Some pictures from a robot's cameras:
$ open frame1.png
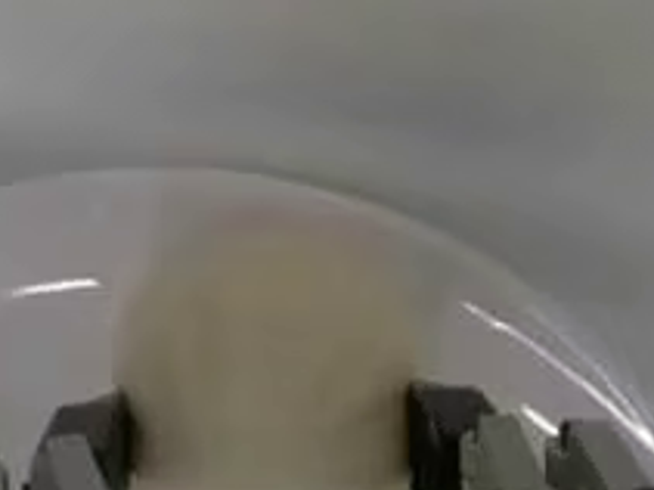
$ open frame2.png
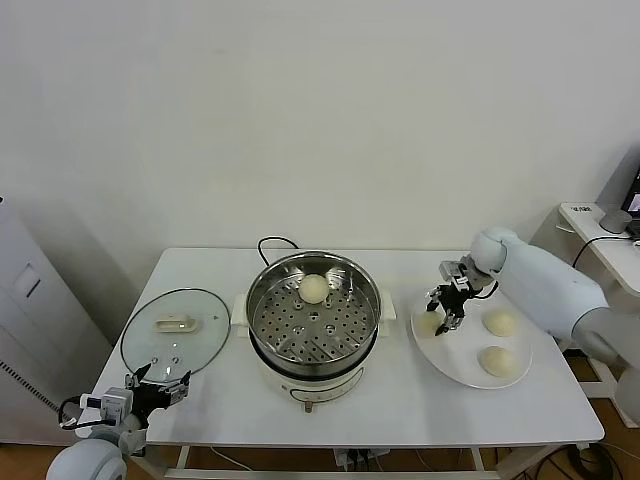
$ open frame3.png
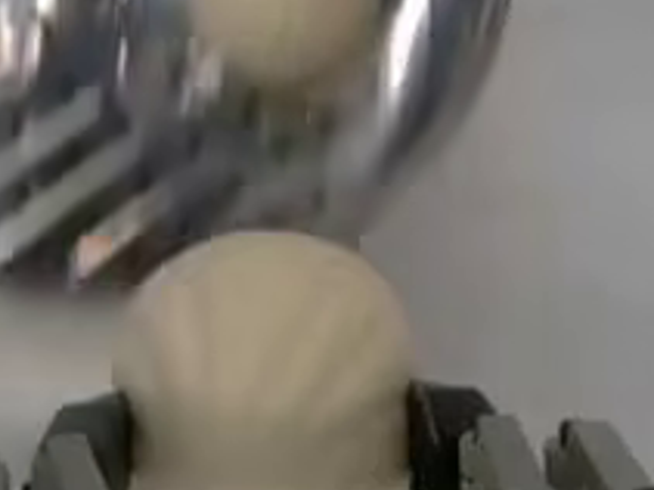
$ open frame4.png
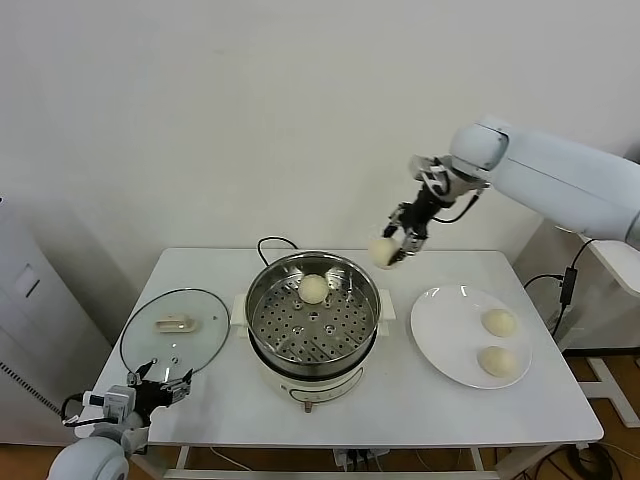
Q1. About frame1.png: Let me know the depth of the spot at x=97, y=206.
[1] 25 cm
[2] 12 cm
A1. 1

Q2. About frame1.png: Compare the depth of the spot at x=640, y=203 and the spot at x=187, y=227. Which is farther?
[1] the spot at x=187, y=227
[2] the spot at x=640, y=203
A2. 2

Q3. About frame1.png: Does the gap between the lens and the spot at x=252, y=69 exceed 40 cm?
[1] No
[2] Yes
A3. 1

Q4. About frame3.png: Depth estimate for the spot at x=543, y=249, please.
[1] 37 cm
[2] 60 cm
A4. 2

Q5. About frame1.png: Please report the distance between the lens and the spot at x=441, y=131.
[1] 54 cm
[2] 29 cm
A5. 2

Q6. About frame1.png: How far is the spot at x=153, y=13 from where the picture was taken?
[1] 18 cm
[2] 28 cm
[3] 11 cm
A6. 2

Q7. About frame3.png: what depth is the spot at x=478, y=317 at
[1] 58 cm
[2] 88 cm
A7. 1

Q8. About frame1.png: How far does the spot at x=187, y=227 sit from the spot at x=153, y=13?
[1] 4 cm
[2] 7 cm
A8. 2

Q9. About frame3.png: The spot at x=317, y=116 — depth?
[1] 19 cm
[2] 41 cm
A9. 2

